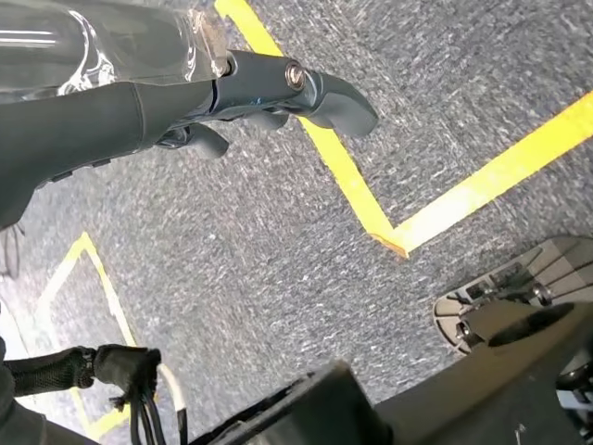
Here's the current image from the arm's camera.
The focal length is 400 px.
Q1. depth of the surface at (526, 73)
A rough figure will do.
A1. 0.50 metres, roughly.

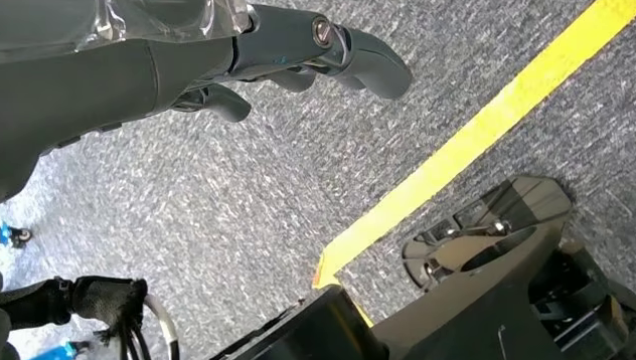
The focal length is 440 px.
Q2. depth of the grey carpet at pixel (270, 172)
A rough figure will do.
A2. 0.71 metres, roughly.

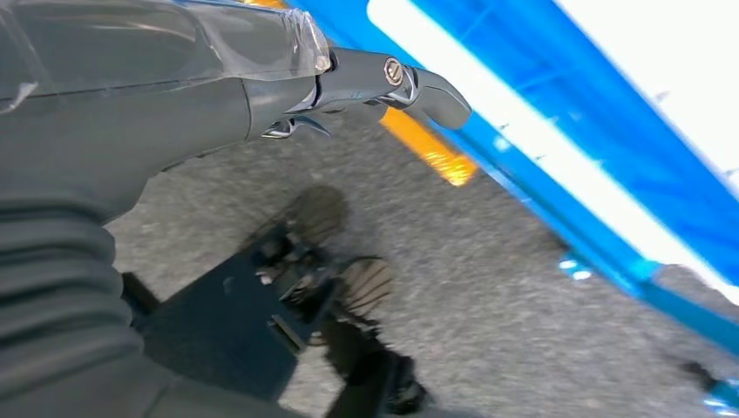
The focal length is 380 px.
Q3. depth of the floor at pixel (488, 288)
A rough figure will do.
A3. 0.73 metres, roughly.

